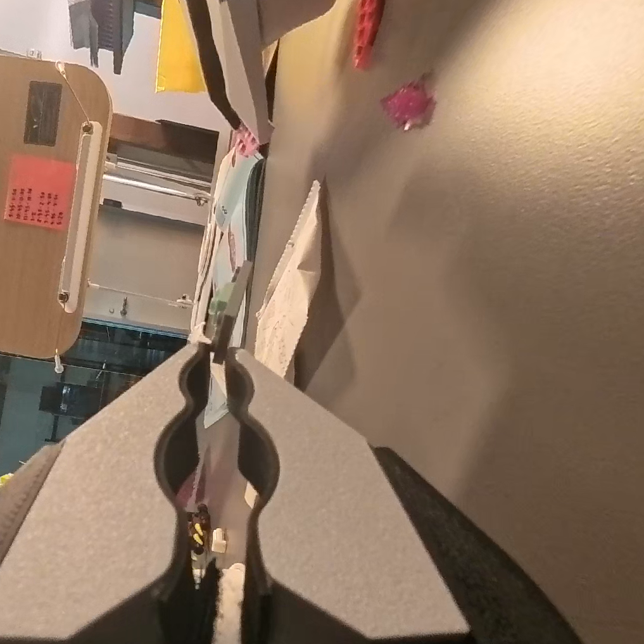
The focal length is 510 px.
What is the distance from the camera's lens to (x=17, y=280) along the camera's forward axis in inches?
22.50

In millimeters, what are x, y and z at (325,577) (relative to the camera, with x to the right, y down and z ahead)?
(0, 36, 68)

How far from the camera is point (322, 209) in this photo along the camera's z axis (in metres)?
0.259

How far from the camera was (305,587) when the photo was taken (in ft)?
0.216

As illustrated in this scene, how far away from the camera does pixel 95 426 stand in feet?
0.301

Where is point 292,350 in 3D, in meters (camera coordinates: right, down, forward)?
(-0.013, 0.013, 0.207)

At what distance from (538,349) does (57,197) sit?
0.612 meters

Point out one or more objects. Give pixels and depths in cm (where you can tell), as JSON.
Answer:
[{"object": "thin dark plate", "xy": [230, 315], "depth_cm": 14.4}, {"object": "pink plate", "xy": [247, 140]}, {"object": "grey table", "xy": [600, 387], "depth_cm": 9.5}]

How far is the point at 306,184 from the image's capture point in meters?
0.294

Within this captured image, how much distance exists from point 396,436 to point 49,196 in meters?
0.584

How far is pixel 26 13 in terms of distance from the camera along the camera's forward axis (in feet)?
15.667

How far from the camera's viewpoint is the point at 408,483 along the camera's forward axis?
8.9 centimetres

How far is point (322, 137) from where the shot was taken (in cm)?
28.4
